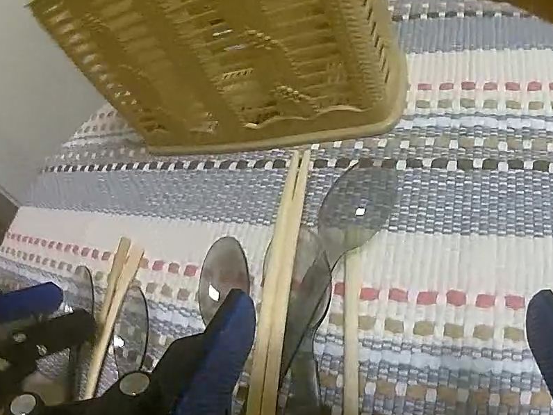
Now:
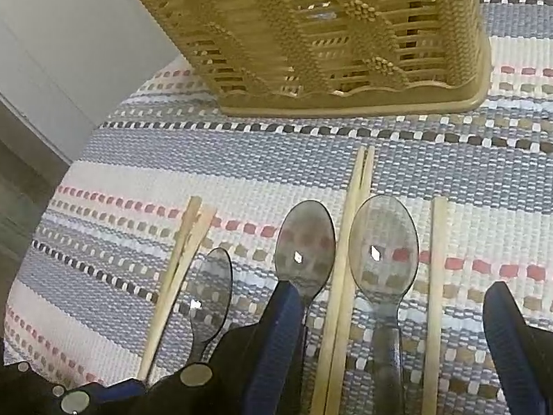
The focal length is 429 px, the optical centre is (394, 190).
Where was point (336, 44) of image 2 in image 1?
[243, 76]
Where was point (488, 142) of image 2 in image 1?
[403, 164]
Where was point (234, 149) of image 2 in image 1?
[159, 188]
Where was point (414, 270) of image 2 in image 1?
[327, 303]
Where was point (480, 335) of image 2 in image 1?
[400, 366]
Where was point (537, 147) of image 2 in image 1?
[454, 165]
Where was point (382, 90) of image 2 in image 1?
[293, 118]
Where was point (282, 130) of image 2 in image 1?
[203, 166]
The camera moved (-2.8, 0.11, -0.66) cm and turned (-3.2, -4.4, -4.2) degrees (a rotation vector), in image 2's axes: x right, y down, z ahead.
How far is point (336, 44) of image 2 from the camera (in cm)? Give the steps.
Match in image 1: (243, 76)
Lens distortion: too large to triangulate
Estimated depth ≈ 20.9 cm
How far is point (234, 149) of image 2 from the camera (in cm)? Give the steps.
Match in image 1: (159, 188)
Lens distortion: too large to triangulate
Estimated depth ≈ 26.9 cm
